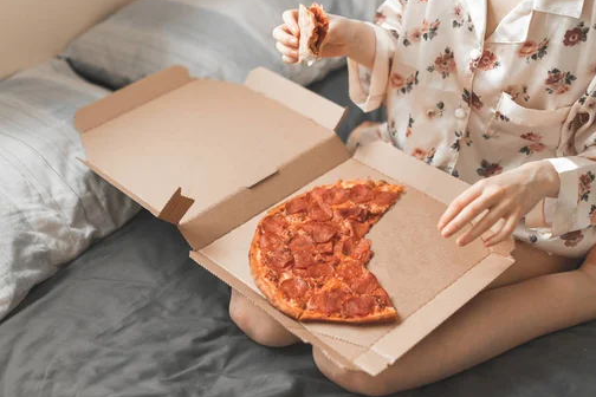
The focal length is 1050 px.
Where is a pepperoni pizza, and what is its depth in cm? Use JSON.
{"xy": [324, 253], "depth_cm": 150.7}
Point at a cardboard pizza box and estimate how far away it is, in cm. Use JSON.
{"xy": [277, 162], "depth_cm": 163.4}
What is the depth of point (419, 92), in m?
1.632
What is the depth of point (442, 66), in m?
1.602
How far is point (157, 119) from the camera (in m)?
1.731
